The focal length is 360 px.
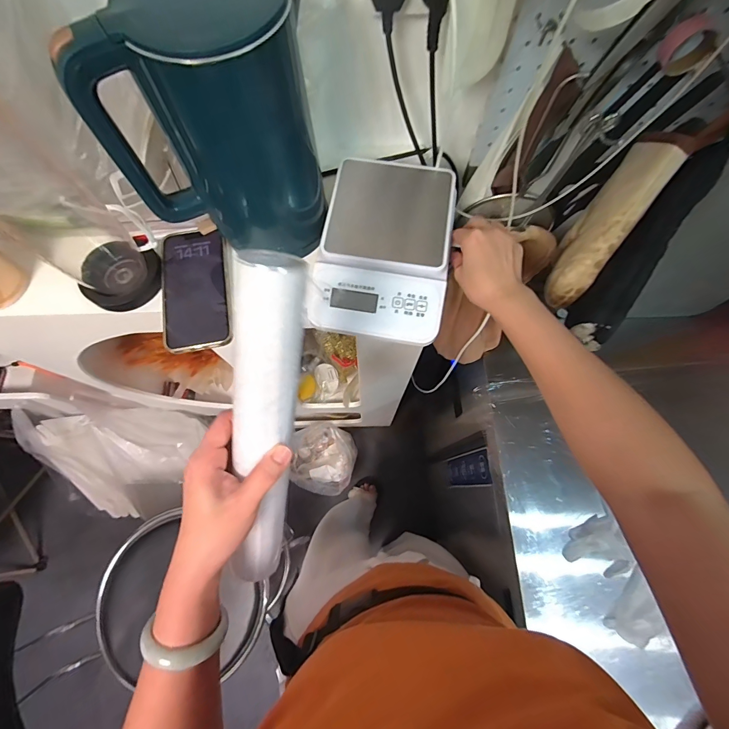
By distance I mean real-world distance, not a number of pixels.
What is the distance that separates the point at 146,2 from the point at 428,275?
32.0 centimetres

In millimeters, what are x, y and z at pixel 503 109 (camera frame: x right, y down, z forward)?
(185, -339, 478)

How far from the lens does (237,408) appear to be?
0.890ft

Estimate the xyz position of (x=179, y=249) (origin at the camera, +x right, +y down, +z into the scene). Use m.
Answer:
(-0.238, -0.147, 0.462)

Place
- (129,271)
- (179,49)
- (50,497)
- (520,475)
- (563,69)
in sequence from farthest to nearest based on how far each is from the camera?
(50,497) > (520,475) > (129,271) > (563,69) > (179,49)

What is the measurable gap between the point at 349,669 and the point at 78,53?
447 millimetres

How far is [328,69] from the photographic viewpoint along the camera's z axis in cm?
42.1

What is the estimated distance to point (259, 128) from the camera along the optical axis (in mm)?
330

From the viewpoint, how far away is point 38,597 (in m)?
1.32

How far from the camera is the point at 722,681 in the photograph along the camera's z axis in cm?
20.6

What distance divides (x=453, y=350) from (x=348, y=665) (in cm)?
54.2

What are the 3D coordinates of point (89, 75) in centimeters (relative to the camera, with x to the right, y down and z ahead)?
(-19.9, -21.0, 26.1)

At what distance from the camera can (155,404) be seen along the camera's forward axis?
39.19 inches

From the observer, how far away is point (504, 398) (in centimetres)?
62.6

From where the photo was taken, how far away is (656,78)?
445mm

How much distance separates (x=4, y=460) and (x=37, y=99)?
1.34m

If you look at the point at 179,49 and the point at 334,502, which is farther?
the point at 334,502

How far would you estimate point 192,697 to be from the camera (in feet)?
0.91

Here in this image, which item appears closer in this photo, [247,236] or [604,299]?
[604,299]

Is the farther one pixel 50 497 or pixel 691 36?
pixel 50 497

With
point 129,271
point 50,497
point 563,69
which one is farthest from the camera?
point 50,497

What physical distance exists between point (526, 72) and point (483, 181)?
11.9 centimetres

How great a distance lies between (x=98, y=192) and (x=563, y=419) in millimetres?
573
